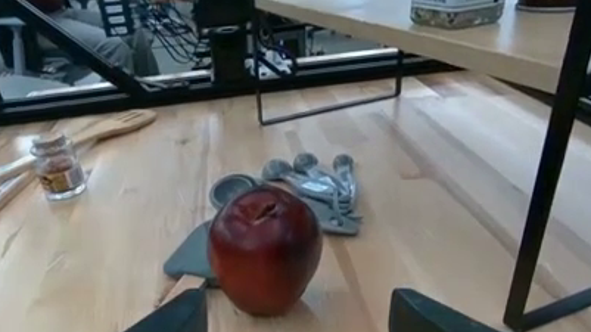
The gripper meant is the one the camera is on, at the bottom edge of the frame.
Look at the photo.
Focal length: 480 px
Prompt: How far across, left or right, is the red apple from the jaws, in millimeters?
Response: left 7 millimeters

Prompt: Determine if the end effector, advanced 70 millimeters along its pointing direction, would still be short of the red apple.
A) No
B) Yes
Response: B

